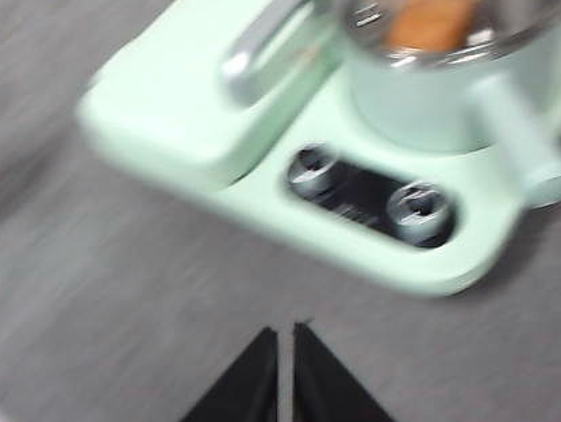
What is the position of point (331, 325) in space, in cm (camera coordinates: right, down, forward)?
(3.6, 8.1, 43.1)

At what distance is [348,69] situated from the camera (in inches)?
16.52

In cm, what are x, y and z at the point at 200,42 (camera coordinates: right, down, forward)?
(-6.7, -14.2, 51.1)

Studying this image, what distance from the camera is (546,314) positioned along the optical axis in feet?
1.312

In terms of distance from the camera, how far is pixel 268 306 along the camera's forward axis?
0.451 metres

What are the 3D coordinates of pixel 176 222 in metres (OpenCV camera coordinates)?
(-0.089, 0.010, 0.519)

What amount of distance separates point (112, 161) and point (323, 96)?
220 mm

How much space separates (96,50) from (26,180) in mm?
185

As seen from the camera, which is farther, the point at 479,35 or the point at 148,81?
the point at 148,81

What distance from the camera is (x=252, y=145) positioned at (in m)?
0.451

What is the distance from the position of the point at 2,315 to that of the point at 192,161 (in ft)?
0.691

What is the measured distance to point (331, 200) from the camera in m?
0.424

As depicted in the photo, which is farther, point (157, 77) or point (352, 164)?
point (157, 77)

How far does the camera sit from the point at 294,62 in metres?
0.469

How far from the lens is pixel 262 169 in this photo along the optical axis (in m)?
0.457

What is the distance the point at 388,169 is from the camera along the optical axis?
42.9cm

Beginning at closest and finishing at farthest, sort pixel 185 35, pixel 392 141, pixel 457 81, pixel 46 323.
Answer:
pixel 457 81 < pixel 392 141 < pixel 46 323 < pixel 185 35

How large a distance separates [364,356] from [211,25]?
0.994ft

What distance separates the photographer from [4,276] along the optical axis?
1.736 feet

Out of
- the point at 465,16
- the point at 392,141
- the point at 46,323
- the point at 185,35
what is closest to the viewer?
the point at 465,16

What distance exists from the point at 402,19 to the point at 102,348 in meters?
0.322

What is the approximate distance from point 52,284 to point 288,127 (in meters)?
0.236
